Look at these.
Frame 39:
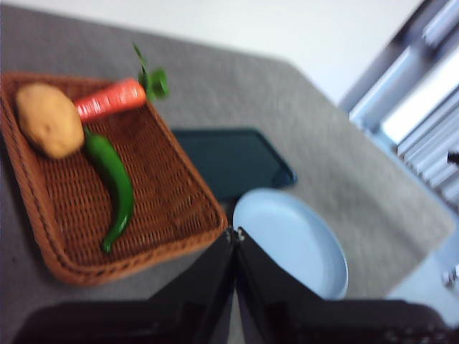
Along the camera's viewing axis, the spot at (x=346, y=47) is 134 cm out.
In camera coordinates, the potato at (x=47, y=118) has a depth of 36 cm.
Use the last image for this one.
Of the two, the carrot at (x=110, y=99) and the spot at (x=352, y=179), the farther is the spot at (x=352, y=179).
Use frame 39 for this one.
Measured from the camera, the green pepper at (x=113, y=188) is 39 cm away.
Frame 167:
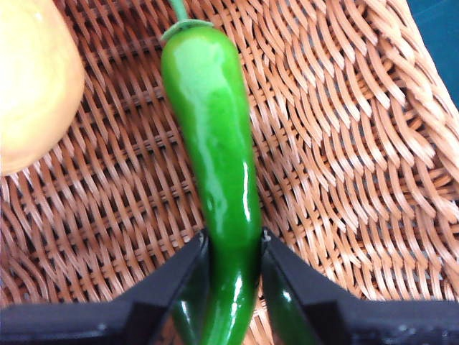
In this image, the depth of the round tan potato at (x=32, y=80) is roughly 11 cm.
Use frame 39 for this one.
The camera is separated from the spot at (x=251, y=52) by 106 cm.
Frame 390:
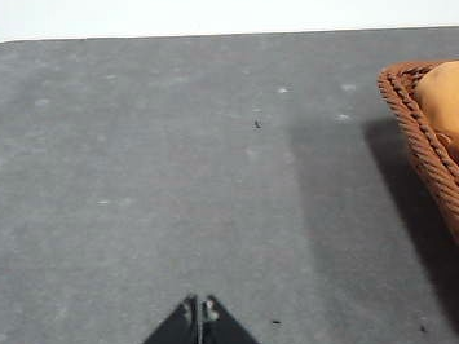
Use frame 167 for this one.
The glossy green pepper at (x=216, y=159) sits 11 cm from the camera.
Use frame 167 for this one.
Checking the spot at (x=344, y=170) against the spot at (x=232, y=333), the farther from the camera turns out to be the spot at (x=344, y=170).
